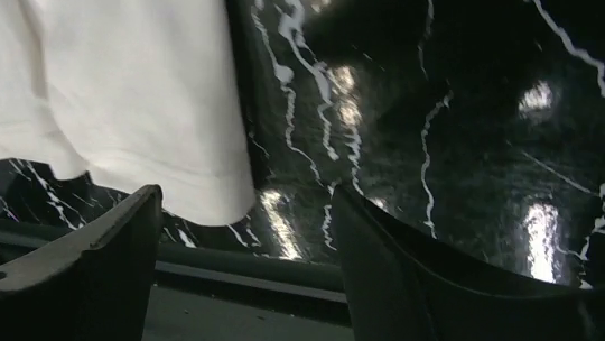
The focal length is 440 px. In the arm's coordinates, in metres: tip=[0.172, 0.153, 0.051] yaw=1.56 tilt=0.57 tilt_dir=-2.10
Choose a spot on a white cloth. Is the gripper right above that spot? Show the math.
White cloth: pixel (56, 2)
Where the gripper would land: (296, 136)
Gap right in the image ≈ -0.107 m
Gap up in the image ≈ 0.044 m
Image right, in the arm's axes = (cos(yaw), sin(yaw)) = (cos(1.56), sin(1.56)) = (0.011, 1.000)
Image up, in the arm's axes = (-sin(yaw), cos(yaw)) = (-1.000, 0.011)
Move = gap right × image right + gap up × image up = -0.107 × (0.011, 1.000) + 0.044 × (-1.000, 0.011) = (-0.045, -0.107) m
Target = tip + move = (0.172, 0.153) + (-0.045, -0.107) = (0.127, 0.046) m
Length of the move = √((-0.045)² + (-0.107)²) = 0.116 m
Lined up (within 0.02 m)? 0.116 ≥ 0.02, so no
